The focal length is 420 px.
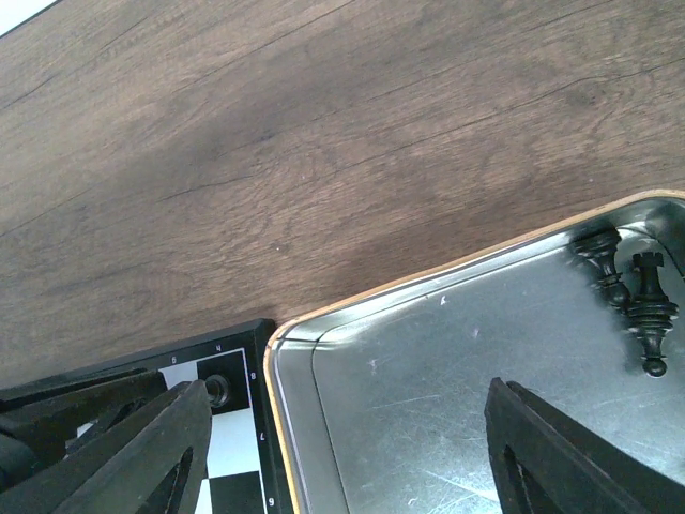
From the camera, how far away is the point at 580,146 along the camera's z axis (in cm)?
21.3

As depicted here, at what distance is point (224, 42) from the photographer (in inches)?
12.54

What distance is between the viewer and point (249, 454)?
0.22 m

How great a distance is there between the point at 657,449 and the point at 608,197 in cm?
11.4

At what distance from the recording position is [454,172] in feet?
0.77

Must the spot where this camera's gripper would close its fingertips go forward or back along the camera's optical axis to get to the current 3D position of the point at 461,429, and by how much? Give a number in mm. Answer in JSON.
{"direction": "forward", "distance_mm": 105}

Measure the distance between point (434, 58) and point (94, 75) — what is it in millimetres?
298

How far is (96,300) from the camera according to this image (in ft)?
1.00

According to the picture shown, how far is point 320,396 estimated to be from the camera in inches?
8.97

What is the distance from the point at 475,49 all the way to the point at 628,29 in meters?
0.08

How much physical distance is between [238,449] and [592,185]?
0.751 feet

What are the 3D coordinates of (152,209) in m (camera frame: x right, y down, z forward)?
(-0.138, -0.035, 0.305)

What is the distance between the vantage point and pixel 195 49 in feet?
1.08

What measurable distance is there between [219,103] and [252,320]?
16.8 cm

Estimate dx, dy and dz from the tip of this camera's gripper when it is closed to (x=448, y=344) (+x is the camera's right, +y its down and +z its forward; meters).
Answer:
(0.053, 0.010, 0.116)

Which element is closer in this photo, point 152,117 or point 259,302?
point 259,302

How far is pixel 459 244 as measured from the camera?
0.733 feet

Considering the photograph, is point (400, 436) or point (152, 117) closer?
point (400, 436)

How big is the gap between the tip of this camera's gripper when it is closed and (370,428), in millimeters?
132

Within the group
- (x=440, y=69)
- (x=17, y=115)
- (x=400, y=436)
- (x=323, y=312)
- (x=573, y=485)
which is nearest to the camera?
(x=573, y=485)

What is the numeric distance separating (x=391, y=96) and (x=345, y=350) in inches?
6.13

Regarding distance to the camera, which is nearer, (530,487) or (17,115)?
(530,487)

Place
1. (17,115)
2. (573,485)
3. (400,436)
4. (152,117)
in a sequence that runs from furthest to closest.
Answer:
(17,115), (152,117), (400,436), (573,485)

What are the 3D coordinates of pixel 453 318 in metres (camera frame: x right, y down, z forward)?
(0.058, 0.032, 0.213)

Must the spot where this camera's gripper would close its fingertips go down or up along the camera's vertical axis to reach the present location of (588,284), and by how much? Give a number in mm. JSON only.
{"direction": "up", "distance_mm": 22}

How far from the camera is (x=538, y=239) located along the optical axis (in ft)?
0.55

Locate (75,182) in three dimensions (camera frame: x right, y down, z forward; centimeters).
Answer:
(-21.9, -6.1, 34.2)
